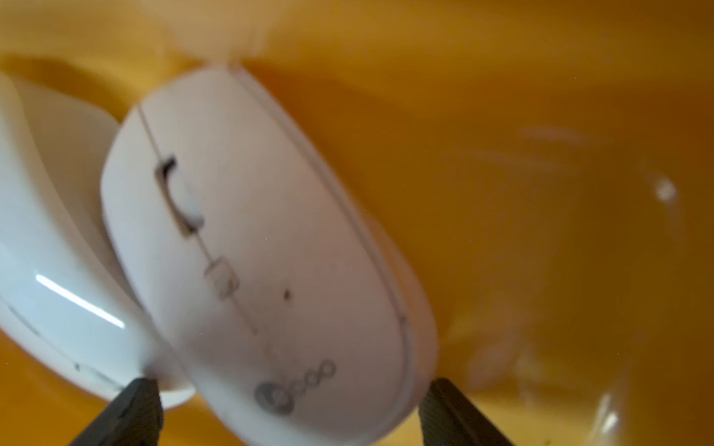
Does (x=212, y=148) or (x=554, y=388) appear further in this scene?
(x=554, y=388)

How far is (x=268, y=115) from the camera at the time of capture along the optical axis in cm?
7.2

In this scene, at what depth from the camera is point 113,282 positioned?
0.254 feet

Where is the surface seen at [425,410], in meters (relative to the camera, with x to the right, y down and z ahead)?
(0.018, 0.049, 0.102)

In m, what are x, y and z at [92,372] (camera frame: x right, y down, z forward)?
(-0.076, 0.041, 0.086)

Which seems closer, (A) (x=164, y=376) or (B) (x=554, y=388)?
(A) (x=164, y=376)

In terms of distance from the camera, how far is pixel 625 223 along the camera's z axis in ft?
0.301

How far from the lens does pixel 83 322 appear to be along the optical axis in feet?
0.260

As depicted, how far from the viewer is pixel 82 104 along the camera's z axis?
0.245 ft

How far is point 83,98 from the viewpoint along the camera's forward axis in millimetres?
77

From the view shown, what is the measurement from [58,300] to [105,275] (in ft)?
0.051

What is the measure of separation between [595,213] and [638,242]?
0.012 m

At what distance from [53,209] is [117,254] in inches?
0.72

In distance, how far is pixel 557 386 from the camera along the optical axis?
4.30 inches

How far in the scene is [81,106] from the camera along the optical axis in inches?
2.93

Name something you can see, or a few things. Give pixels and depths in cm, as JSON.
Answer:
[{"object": "matte mouse", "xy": [264, 262], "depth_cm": 7.4}]

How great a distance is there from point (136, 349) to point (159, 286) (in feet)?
0.071
